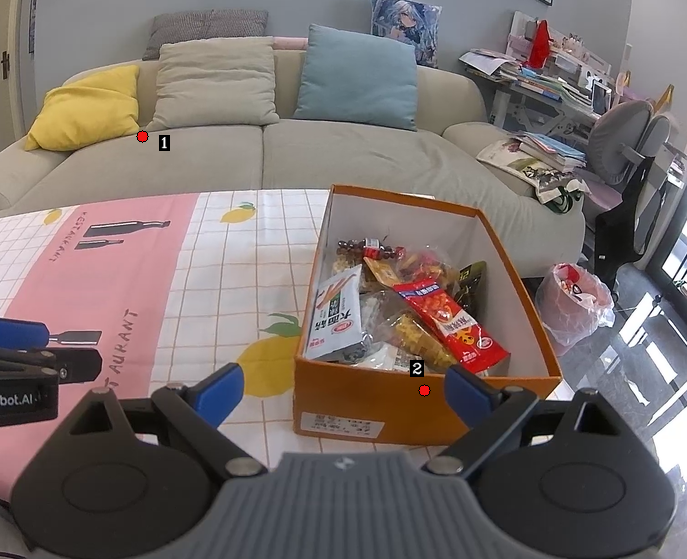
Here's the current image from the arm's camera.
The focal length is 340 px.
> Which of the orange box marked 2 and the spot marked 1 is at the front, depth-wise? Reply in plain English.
Closer: the orange box marked 2
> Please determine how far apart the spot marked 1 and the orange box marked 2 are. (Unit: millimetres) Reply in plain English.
Best guess: 1093 mm.
